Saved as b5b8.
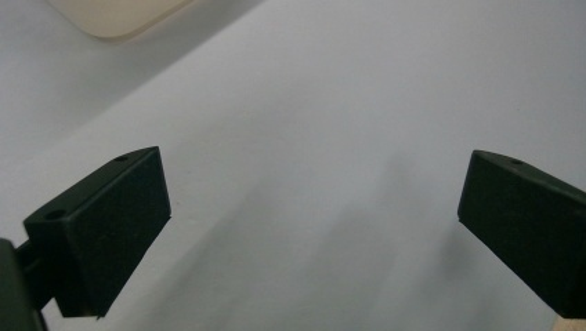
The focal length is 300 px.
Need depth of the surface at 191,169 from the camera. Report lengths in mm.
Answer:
around 136 mm
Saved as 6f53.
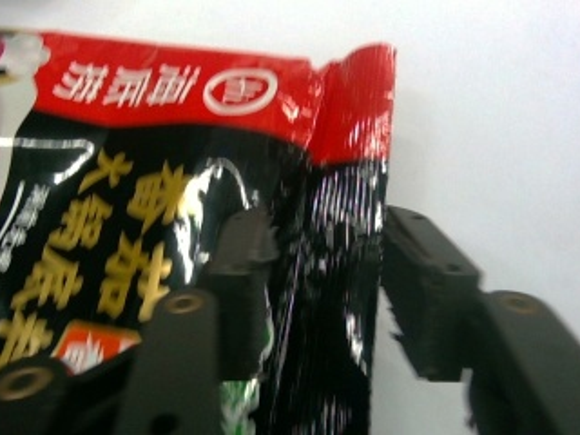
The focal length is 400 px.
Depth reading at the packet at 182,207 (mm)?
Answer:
around 106 mm
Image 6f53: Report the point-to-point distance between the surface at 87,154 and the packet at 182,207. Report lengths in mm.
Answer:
around 54 mm
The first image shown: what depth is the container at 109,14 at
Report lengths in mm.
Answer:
around 161 mm
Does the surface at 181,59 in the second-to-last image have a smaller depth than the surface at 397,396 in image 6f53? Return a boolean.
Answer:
false
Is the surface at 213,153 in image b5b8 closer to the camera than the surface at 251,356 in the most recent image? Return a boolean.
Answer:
false
